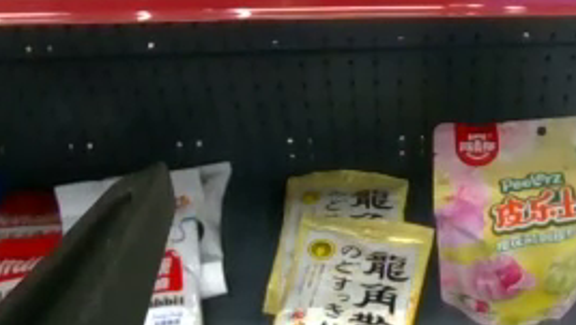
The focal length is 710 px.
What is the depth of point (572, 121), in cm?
56.1
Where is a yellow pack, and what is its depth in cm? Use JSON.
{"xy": [540, 177], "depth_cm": 57.3}
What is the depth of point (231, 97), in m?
0.75
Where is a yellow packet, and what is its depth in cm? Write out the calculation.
Position in the image: (342, 321)
Endpoints: (289, 293), (413, 317)
Apparent span = √((413 - 289)² + (317 - 293)²) = 126 px
Real span ≈ 11.9 cm
Distance from the camera = focal length · real span / apparent span = 710 · 11.9 / 126 = 67.1 cm
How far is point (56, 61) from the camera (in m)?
0.72
